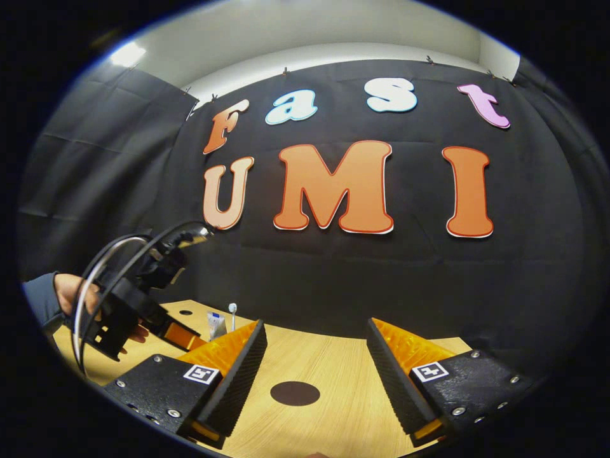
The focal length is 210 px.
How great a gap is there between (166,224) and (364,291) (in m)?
1.046

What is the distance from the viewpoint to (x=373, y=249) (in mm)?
548

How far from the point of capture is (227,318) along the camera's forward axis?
2.394 feet

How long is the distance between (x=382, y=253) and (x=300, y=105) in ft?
2.334

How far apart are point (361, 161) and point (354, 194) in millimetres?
119

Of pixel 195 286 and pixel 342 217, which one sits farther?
pixel 195 286

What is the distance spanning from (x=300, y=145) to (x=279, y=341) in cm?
75.8

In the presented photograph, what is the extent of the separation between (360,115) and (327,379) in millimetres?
885

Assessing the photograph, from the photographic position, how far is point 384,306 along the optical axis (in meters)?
0.533

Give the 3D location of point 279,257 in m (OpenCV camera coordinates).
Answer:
(-0.088, 0.109, 0.684)

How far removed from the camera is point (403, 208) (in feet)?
1.684

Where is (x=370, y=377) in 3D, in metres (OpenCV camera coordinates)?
(0.150, 0.399, 0.340)

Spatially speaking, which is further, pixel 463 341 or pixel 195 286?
pixel 195 286

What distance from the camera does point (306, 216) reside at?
0.639m

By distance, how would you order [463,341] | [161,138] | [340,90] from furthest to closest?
[161,138], [340,90], [463,341]

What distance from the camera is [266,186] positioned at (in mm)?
715

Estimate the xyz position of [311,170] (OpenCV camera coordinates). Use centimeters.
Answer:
(2.0, -21.4, 63.6)

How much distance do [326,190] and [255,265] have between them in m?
0.398

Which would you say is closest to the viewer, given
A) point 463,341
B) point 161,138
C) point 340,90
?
point 463,341

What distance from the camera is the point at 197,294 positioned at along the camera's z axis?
2.887ft

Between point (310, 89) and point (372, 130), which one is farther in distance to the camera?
point (310, 89)

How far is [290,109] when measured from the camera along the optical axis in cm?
71.6

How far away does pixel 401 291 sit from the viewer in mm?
513
